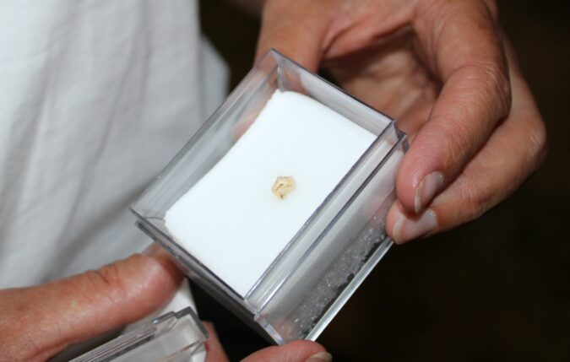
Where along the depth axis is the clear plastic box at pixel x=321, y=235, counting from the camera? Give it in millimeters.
270 mm

